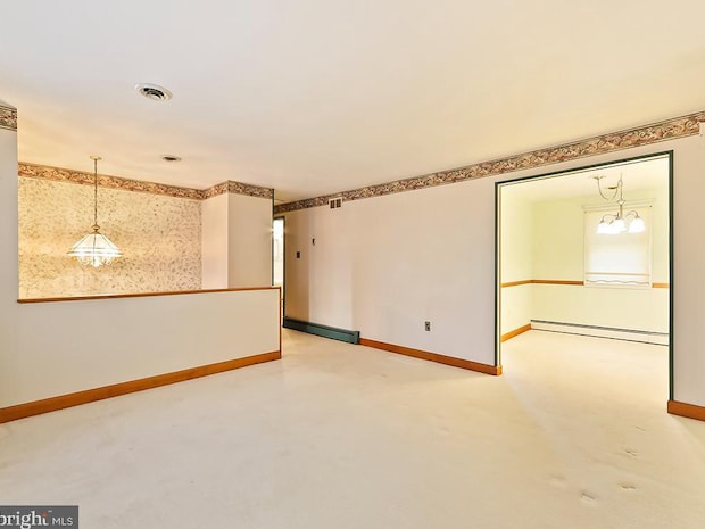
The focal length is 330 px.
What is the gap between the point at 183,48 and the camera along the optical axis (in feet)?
5.83

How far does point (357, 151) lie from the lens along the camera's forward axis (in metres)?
3.46

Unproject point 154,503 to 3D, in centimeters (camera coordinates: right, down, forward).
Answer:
(-104, 125, 174)

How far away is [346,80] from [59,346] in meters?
3.24

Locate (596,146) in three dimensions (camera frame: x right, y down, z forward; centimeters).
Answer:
(230, -112, 307)

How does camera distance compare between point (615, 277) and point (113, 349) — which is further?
point (615, 277)

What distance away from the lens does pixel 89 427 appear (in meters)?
2.53

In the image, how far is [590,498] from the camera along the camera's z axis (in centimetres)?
177

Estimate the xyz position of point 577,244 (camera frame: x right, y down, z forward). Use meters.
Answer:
(4.02, -0.37, 5.85)

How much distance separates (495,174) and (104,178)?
5.04 meters

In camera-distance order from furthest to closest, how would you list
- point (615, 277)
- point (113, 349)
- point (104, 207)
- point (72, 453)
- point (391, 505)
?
point (615, 277), point (104, 207), point (113, 349), point (72, 453), point (391, 505)

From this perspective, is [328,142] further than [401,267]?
No

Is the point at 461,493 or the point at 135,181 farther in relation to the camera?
the point at 135,181

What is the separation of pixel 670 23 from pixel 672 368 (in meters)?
2.62

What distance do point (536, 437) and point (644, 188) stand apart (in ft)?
15.9

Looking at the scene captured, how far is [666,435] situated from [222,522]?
3.07 metres

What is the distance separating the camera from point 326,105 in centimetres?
242

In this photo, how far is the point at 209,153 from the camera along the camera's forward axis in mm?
3547

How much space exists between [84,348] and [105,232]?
210 centimetres

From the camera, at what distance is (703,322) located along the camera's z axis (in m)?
2.64

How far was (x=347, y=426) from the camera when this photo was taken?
8.40 ft

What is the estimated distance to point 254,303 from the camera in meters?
4.20

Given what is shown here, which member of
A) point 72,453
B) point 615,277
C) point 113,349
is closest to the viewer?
point 72,453
